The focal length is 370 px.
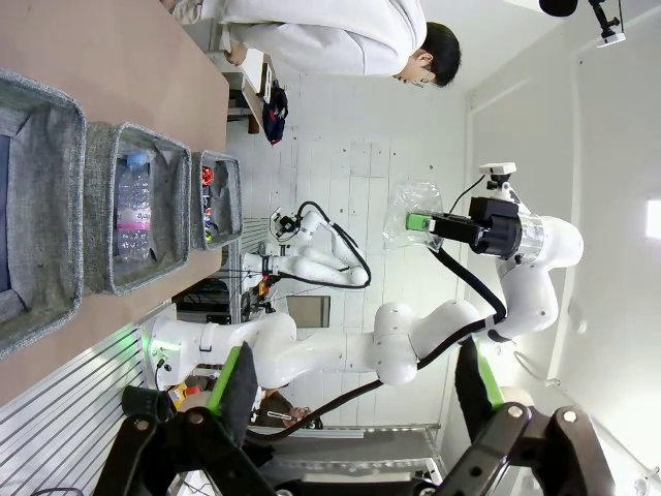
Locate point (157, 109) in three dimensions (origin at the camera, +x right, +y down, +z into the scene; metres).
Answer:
(-0.339, -0.280, 0.630)

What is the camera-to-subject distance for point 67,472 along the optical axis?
19.06 inches

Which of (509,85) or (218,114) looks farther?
(509,85)

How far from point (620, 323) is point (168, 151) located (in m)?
2.043

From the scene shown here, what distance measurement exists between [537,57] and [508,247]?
8.091ft

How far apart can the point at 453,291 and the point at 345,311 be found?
3.737 ft

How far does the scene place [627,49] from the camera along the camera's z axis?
1276mm

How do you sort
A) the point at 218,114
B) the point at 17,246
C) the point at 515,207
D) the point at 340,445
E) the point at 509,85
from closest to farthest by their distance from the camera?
the point at 17,246
the point at 515,207
the point at 218,114
the point at 509,85
the point at 340,445

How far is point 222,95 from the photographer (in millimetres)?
1032

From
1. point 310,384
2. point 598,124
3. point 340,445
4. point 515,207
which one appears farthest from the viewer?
point 310,384

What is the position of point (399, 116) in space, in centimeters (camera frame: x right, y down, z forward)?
(65.4, -137.7, 352.5)

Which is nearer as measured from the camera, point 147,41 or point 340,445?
point 147,41

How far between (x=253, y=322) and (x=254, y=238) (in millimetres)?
1433

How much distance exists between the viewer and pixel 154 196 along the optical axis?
2.104 feet

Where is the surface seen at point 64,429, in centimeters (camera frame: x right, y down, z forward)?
(-49.4, 32.1, 50.6)

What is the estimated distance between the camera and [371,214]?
367.0 centimetres

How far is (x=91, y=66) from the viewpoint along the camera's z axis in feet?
1.303

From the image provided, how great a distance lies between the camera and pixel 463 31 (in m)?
2.197

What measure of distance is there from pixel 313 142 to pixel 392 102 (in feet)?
2.929

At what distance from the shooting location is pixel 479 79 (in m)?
3.054

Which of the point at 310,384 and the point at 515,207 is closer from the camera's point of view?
the point at 515,207

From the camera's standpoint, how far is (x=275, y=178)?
12.043 feet

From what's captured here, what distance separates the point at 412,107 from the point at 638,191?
252.3 cm
